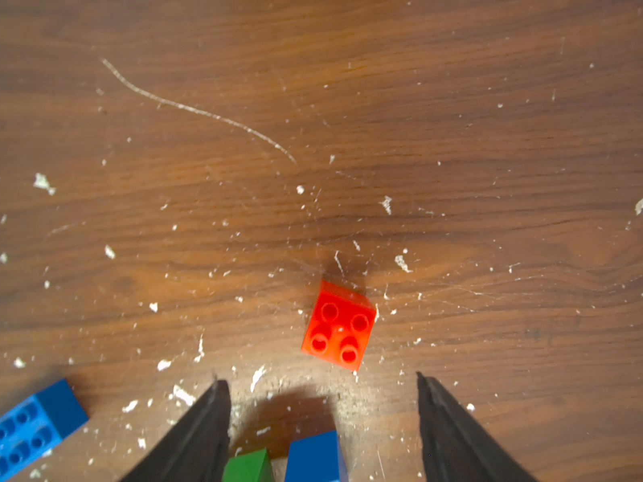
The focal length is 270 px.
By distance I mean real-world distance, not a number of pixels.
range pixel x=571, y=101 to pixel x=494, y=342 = 15.4 centimeters
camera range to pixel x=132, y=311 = 17.6 centimeters
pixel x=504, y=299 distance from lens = 17.8 centimeters
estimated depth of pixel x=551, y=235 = 17.8 centimeters
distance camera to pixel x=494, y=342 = 17.8 centimeters
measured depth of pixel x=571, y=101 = 17.9 centimeters
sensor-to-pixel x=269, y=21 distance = 17.8 centimeters
